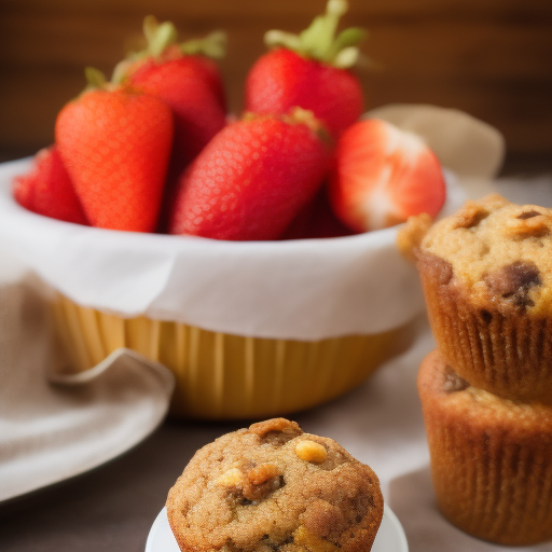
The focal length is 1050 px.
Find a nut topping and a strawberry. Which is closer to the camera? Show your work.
Nut topping: at (311, 452), depth ≈ 25.9 cm
Strawberry: at (115, 153), depth ≈ 32.1 cm
Depths: 25.9 < 32.1
Answer: nut topping
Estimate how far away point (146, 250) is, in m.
0.30
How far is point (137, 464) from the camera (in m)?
0.32
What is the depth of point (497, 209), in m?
0.28
